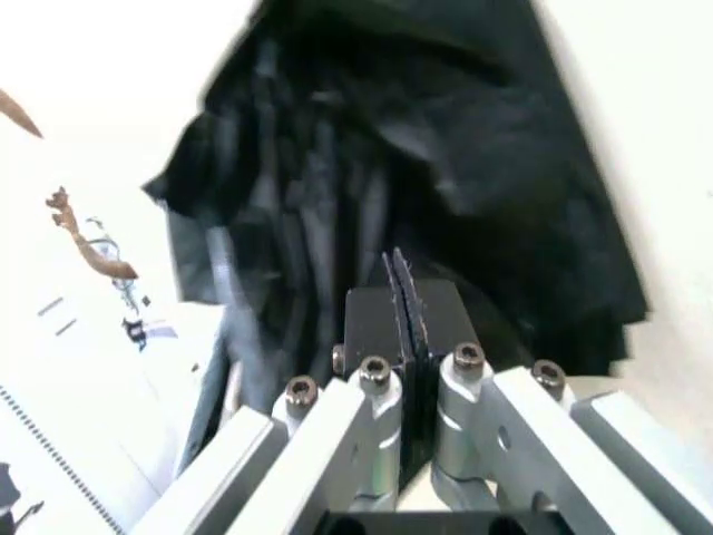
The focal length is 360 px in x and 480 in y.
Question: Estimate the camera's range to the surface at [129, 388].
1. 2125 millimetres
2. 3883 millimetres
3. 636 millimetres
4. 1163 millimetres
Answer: 4. 1163 millimetres

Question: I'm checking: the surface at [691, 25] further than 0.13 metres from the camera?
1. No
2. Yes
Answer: 2. Yes

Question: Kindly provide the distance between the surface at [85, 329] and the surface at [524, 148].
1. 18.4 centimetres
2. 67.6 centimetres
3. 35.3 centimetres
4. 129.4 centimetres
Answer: 4. 129.4 centimetres

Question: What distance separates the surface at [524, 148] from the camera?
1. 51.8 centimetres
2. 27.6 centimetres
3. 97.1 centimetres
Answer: 2. 27.6 centimetres

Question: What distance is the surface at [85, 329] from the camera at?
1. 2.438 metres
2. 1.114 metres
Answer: 2. 1.114 metres

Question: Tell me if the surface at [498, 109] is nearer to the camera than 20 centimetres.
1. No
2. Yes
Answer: 1. No

